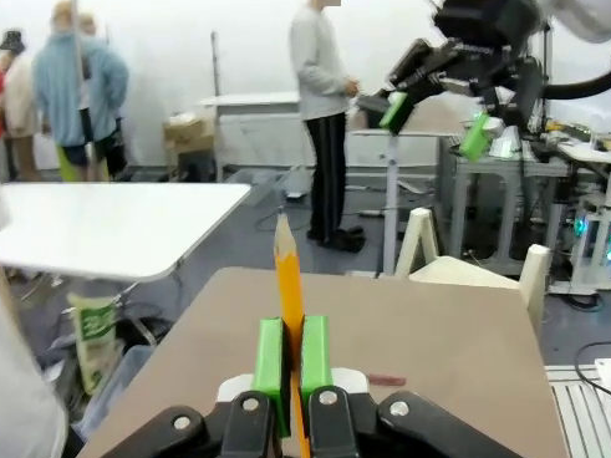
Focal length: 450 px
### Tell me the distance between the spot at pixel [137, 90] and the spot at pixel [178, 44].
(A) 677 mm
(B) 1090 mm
(A)

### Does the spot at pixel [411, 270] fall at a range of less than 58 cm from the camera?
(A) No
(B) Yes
(A)

